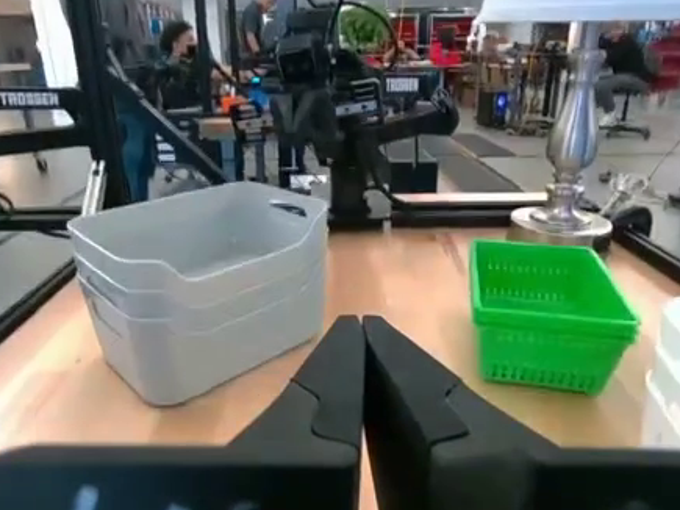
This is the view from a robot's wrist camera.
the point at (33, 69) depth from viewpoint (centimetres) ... 445.7
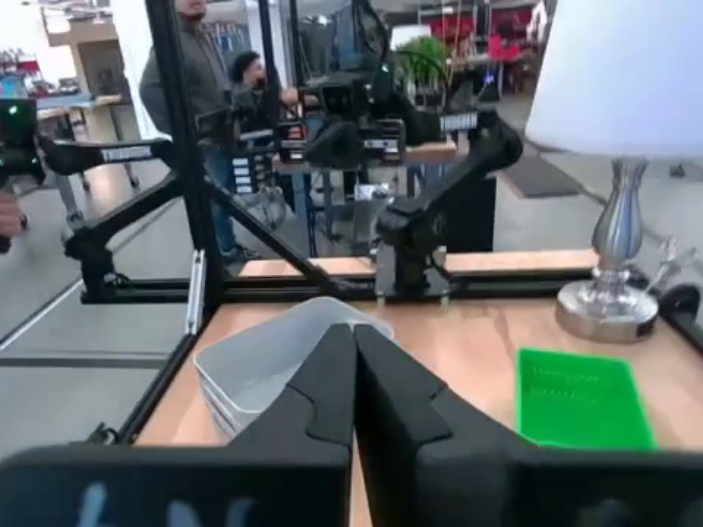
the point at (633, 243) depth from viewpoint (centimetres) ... 68.8
